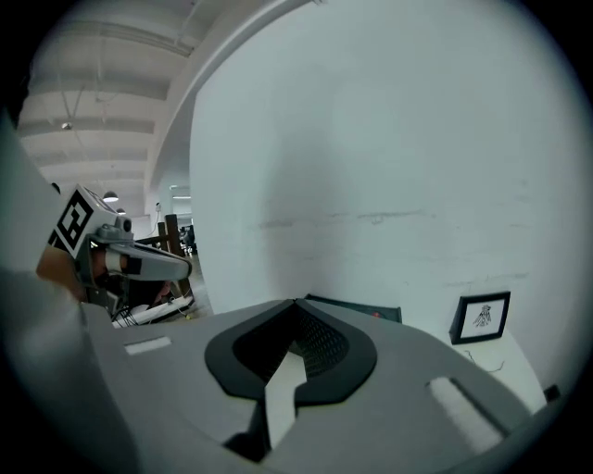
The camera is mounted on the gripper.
What depth does the camera see the point at <338, 174> at?
=> 29.1 centimetres
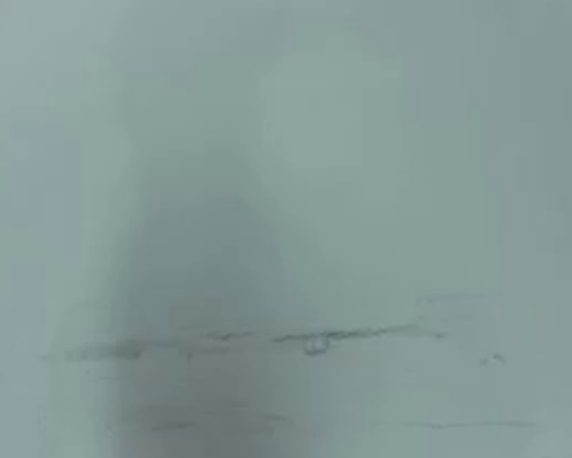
What depth does the camera see the point at <193, 44> at?
=> 40.4 centimetres
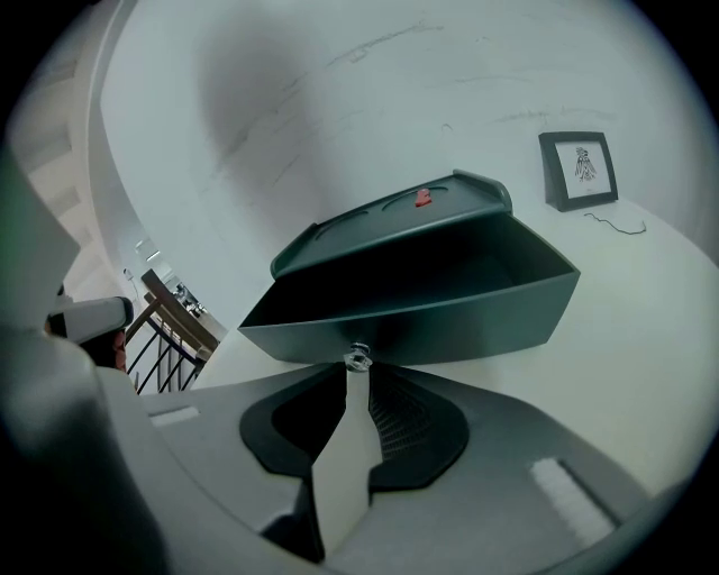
What depth does the camera see the point at <387, 182> at?
=> 21.8 centimetres
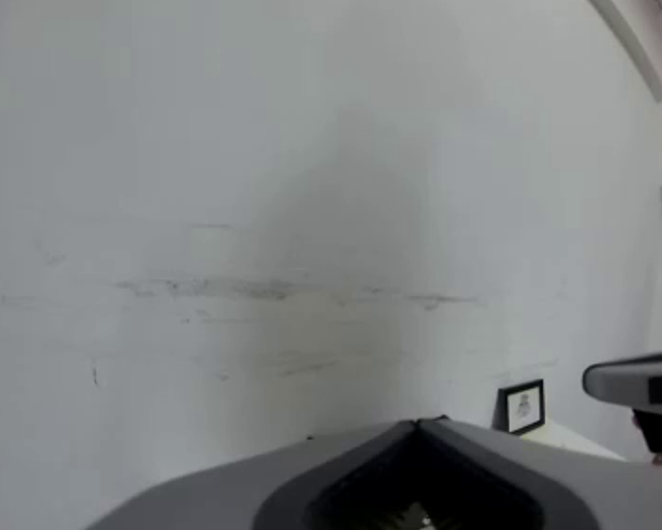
What depth does the camera see the point at <253, 131> at?
=> 32.0 centimetres
